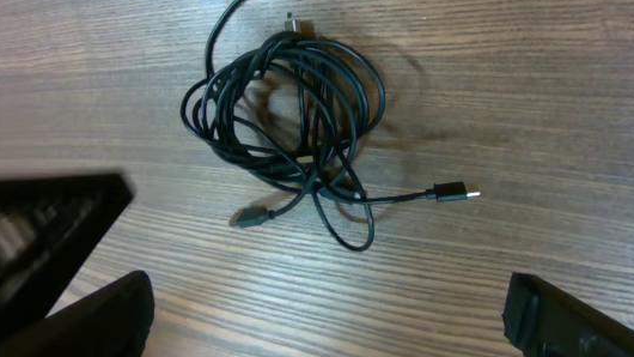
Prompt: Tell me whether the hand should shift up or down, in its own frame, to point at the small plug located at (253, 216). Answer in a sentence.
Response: In the gripper frame, the vertical direction toward the small plug located at (253, 216) is down.

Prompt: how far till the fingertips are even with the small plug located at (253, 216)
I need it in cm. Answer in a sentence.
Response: The approach depth from the fingertips to the small plug located at (253, 216) is about 18.1 centimetres.

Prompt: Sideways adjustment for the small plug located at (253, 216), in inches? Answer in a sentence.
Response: The TCP must translate sideways to align with the small plug located at (253, 216), by 2.6 inches to the left.

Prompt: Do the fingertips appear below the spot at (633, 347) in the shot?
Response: No.

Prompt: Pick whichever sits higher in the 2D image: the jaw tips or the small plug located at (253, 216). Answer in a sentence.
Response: The small plug located at (253, 216) is higher in the 2D image.

